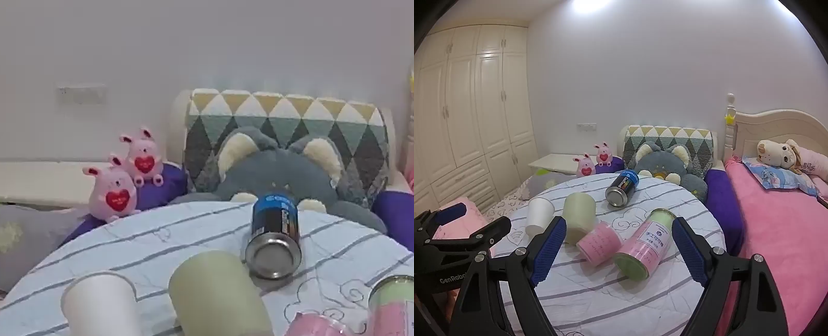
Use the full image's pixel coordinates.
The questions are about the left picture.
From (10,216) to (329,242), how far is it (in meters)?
1.075

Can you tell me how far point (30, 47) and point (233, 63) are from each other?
2.943 ft

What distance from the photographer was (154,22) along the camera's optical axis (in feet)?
4.412

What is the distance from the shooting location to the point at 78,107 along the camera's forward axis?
1.536 metres

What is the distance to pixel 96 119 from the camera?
1.537m

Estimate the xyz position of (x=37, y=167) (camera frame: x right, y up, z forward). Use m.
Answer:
(-0.771, 0.026, 1.575)

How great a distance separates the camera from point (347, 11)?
1173 mm

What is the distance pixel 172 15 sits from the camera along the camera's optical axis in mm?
1322

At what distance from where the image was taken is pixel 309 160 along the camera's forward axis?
106.1cm

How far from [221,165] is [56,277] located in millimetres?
769

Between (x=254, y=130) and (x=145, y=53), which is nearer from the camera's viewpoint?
(x=254, y=130)

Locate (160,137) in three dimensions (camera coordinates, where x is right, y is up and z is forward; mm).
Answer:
(-182, 124, 1477)

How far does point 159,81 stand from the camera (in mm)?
1424

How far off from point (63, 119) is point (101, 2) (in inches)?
21.77

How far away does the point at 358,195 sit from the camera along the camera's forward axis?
110.9 centimetres

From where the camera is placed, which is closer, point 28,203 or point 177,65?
point 28,203

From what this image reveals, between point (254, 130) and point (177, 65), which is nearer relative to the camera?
point (254, 130)
